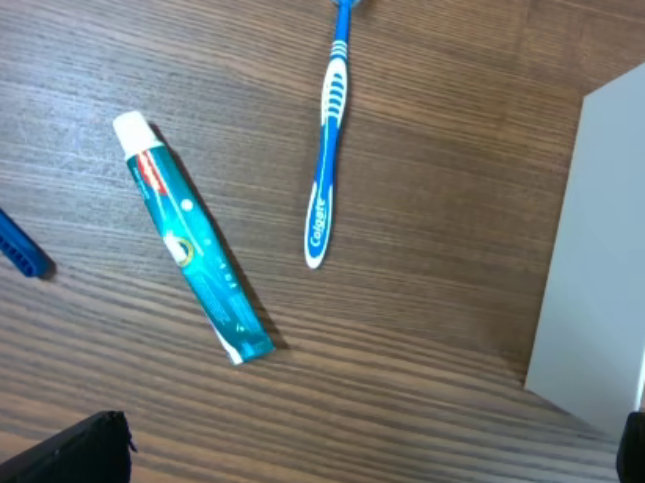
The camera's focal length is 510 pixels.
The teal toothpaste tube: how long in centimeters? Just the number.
14.4
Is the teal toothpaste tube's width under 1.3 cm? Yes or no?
no
